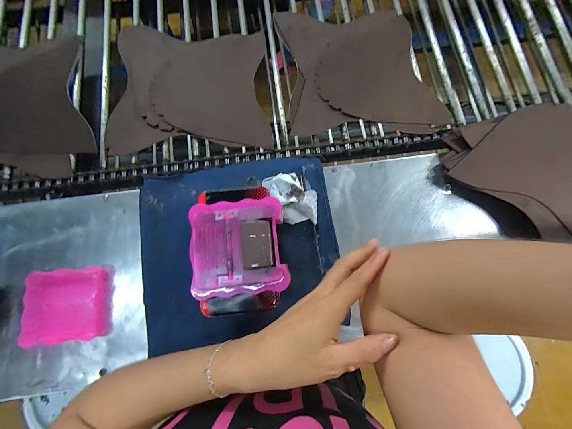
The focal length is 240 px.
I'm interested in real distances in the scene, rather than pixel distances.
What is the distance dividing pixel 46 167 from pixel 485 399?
2.274 feet

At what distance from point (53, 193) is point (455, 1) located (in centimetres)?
92.6

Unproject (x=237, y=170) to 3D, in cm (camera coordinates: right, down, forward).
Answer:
(-8.9, -8.1, 44.6)

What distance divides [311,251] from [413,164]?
0.810 ft

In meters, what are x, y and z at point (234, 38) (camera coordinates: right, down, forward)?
(-0.111, -0.378, 0.519)

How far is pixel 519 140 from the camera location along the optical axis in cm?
41.2

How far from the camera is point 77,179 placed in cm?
44.1

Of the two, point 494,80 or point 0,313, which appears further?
point 494,80

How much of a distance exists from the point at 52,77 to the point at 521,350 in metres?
1.439

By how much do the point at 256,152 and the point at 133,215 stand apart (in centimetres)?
23.7

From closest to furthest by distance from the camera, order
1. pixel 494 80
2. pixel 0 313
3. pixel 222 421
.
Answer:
pixel 222 421 → pixel 0 313 → pixel 494 80

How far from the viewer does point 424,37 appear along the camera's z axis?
516mm

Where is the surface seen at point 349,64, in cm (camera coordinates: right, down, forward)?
(12.9, -30.4, 49.1)

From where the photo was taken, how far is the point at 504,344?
74.9 centimetres

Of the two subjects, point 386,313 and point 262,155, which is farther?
point 262,155

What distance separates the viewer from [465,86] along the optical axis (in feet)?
1.601

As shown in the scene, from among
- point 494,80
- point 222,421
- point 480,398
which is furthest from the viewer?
point 494,80

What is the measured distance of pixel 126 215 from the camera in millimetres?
403

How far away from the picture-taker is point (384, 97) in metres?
0.481

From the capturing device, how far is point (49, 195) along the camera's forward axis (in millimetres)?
448

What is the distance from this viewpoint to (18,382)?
1.178ft

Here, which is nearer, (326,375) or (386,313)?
(326,375)

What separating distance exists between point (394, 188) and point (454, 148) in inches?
5.12
